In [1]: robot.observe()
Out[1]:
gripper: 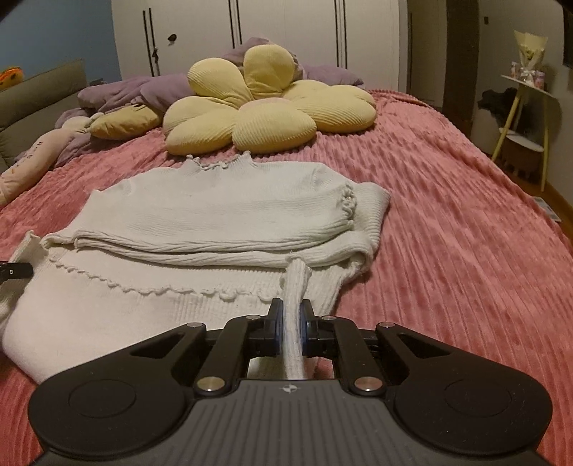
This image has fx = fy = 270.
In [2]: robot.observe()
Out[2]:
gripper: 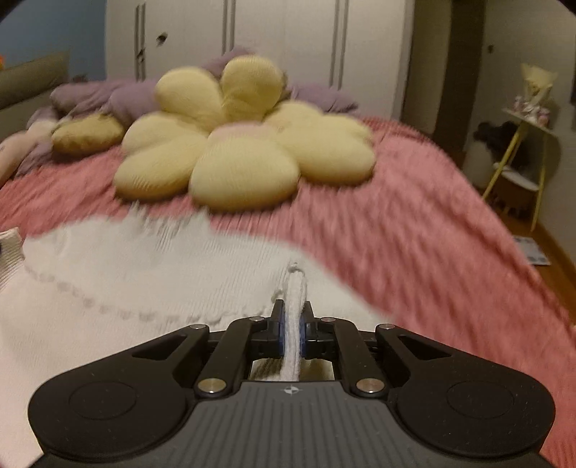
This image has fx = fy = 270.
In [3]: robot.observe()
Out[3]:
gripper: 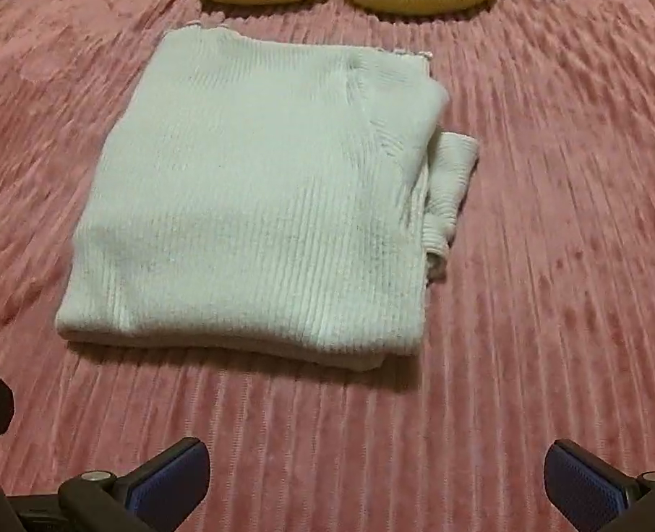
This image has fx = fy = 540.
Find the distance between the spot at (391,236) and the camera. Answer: 268 millimeters
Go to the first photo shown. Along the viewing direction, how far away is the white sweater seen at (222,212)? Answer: 300 millimeters
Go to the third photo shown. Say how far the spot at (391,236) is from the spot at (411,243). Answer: 10 millimeters
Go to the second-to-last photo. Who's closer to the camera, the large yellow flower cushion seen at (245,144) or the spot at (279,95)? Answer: The large yellow flower cushion seen at (245,144)
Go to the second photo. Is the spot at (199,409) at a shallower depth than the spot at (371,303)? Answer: Yes
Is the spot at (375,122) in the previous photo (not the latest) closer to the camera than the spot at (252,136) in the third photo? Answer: No
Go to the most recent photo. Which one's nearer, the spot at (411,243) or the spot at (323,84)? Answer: The spot at (411,243)
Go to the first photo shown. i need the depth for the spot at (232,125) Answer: 494 millimeters
